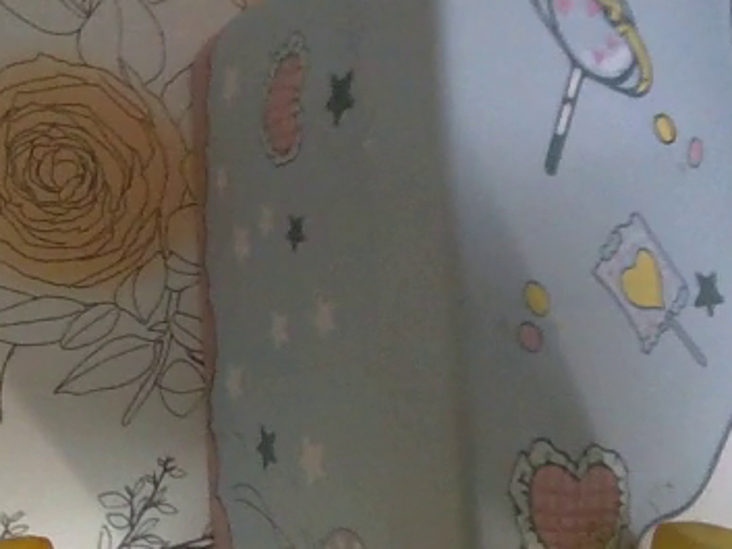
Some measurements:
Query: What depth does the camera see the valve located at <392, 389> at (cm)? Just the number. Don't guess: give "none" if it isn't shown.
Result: none
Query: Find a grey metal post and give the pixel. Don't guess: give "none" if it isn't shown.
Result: none
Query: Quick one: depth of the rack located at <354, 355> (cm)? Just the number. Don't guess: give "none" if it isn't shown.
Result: none
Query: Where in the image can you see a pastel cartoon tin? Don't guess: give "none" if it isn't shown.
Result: <579, 299>
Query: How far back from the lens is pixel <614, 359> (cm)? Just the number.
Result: 9.4
